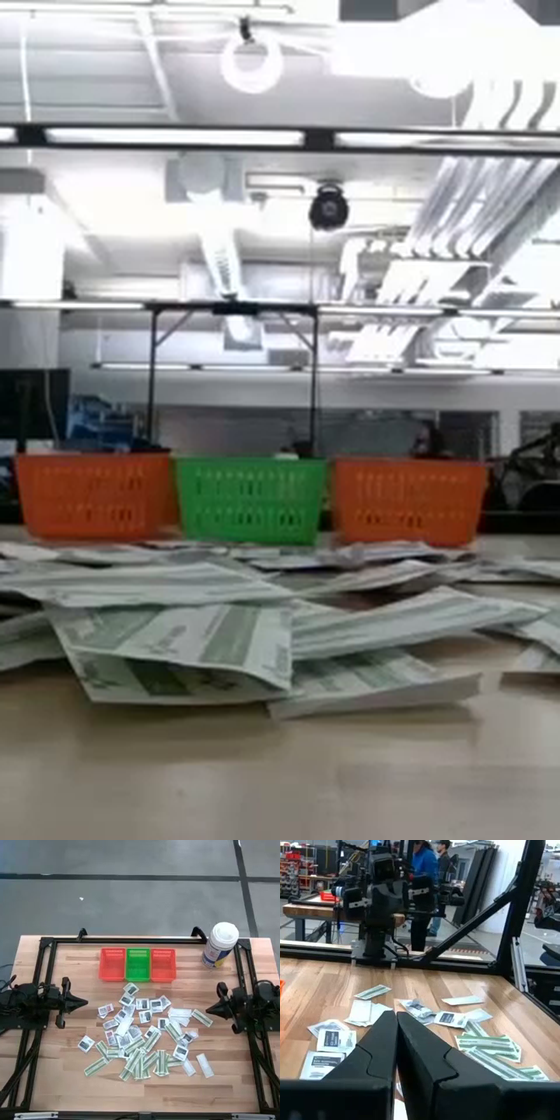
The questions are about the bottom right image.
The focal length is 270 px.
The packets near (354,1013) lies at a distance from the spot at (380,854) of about 12.8 in.
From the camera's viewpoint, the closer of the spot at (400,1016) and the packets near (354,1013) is the spot at (400,1016).
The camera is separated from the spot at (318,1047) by 14.7 in.
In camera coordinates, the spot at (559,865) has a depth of 165.8 in.
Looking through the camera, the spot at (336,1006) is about 19.5 in away.
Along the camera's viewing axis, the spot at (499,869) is 142.0 in out.
